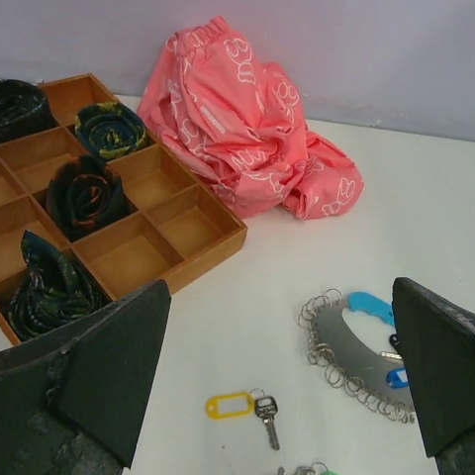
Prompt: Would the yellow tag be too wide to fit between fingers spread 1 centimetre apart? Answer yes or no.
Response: yes

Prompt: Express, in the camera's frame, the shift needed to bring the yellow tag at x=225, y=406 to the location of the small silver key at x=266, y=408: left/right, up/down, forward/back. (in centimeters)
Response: right 4.2, down 0.5, forward 0.8

